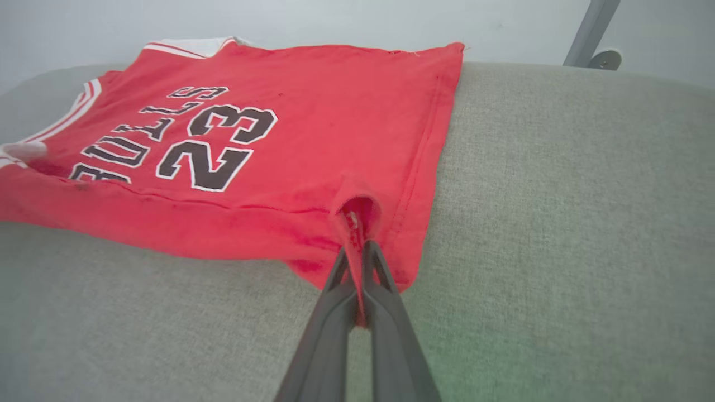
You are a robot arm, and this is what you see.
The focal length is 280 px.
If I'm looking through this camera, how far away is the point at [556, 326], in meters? 0.144
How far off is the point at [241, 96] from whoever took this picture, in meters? 0.280
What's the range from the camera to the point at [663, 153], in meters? 0.186
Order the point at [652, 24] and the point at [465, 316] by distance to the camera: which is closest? point at [465, 316]
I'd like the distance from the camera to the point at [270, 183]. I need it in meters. 0.199
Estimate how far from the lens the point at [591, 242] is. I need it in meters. 0.163
